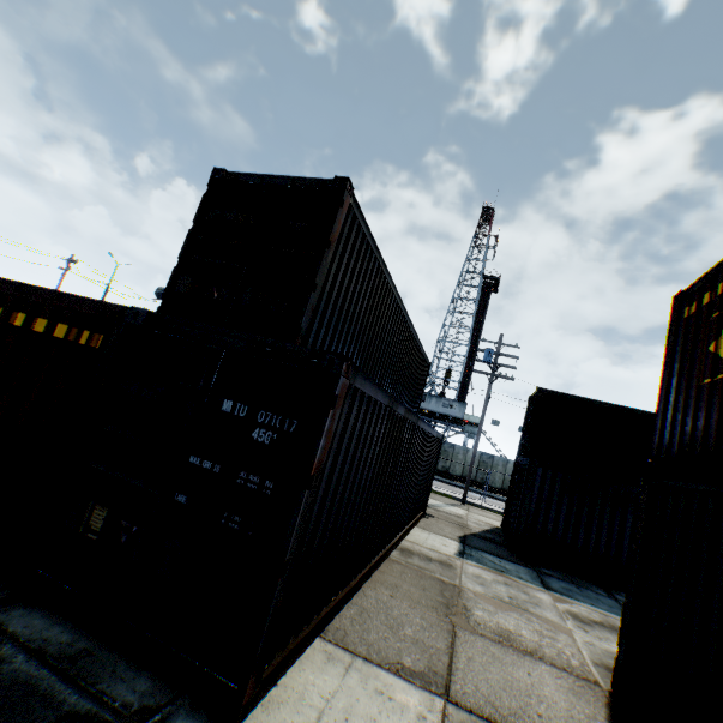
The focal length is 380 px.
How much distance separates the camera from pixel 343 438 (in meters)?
4.02

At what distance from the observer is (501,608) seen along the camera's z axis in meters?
7.09

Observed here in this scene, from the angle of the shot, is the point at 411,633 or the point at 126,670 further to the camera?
the point at 411,633

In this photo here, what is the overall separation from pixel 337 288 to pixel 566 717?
627cm

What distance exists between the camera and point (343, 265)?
21.3 feet

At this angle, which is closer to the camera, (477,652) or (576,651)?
(477,652)

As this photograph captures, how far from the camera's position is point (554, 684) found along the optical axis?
4969mm

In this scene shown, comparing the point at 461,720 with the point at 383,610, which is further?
the point at 383,610

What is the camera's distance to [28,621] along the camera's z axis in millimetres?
3473

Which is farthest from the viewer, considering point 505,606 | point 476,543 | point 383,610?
point 476,543

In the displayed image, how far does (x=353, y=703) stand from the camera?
11.8 ft

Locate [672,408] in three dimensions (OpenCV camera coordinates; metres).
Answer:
(4.68, 0.69, 5.74)

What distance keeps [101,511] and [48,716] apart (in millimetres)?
1538

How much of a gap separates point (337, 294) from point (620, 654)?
662cm

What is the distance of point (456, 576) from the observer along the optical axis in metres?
8.22

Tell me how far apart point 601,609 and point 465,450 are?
28667mm

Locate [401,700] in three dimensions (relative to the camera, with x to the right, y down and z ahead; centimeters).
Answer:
(39, 334, 382)

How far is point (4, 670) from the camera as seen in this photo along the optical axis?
9.57 feet

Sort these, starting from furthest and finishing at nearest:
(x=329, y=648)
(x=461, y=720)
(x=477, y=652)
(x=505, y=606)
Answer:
(x=505, y=606) → (x=477, y=652) → (x=329, y=648) → (x=461, y=720)

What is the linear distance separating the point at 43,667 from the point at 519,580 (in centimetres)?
928

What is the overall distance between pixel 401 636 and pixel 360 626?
56 centimetres

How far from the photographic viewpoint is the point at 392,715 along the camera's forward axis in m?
3.60

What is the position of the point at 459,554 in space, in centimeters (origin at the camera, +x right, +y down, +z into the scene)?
(257, 504, 1010)
